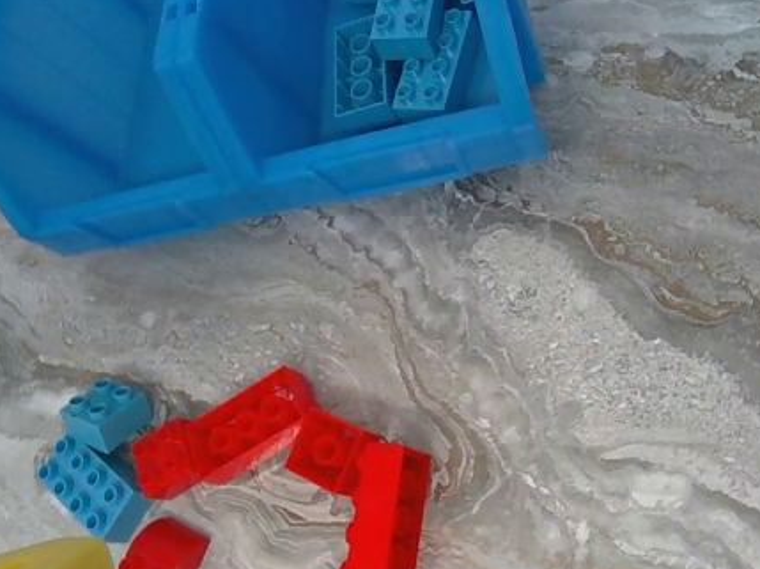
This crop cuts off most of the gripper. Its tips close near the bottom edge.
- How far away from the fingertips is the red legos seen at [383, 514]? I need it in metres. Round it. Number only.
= 0.21
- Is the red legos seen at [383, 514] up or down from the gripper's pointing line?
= down
